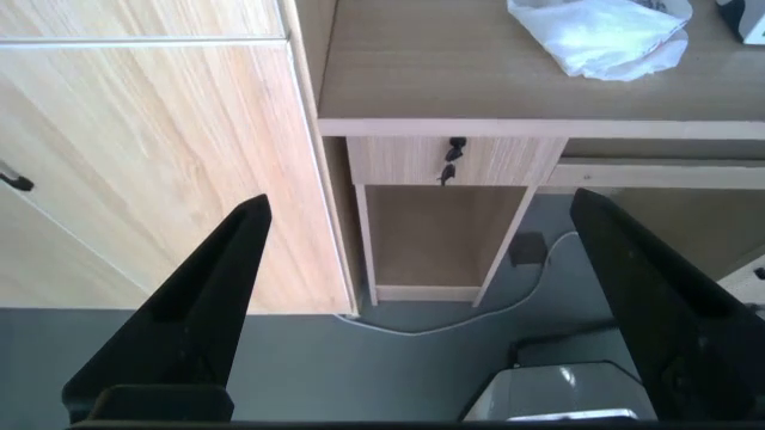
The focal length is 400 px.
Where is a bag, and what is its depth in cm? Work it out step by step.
Position in the image: (605, 35)
Opposite edges: (537, 40), (687, 40)
Size in the image = 687 − 537 = 150 px
Physical size ≈ 18.7 cm
Distance from the camera = focal length × physical size / size in the image = 400 × 18.7 / 150 = 49.9 cm
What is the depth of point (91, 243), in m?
0.712
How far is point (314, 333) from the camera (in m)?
1.081
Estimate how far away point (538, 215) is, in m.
1.263
